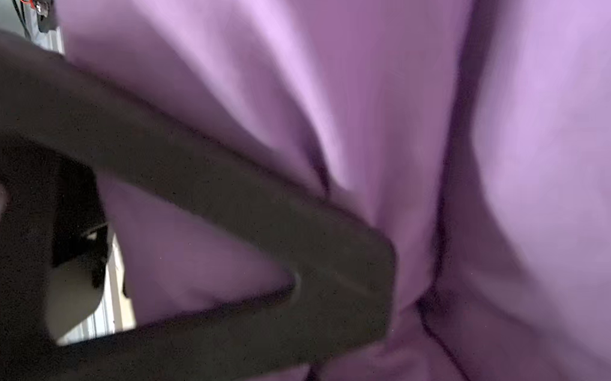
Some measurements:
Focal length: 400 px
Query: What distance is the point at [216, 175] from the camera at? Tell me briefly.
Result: Looks like 5.9 centimeters.
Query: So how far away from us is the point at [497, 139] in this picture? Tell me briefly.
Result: Its depth is about 7.0 centimeters.
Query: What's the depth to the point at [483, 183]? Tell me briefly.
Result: The camera is 7.7 centimeters from the point at [483, 183].
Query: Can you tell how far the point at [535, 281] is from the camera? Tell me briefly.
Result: That's 8.0 centimeters.
